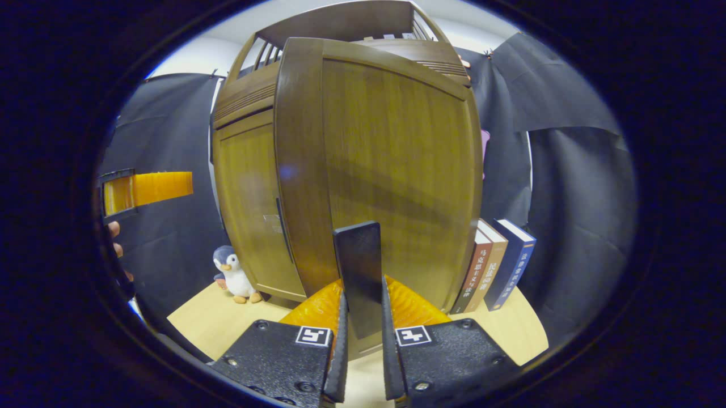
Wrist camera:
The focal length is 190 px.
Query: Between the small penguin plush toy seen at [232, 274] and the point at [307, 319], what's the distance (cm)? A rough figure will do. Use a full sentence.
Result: A straight line from the small penguin plush toy seen at [232, 274] to the point at [307, 319] would be 53cm long.
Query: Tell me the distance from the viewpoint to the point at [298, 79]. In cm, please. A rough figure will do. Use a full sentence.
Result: The point at [298, 79] has a depth from the camera of 9cm.
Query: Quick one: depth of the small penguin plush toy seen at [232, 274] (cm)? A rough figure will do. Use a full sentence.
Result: From the lens, the small penguin plush toy seen at [232, 274] is about 41cm away.
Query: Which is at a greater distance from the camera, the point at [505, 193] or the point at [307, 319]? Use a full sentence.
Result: Checking the point at [505, 193] against the point at [307, 319], the farther from the camera turns out to be the point at [505, 193].
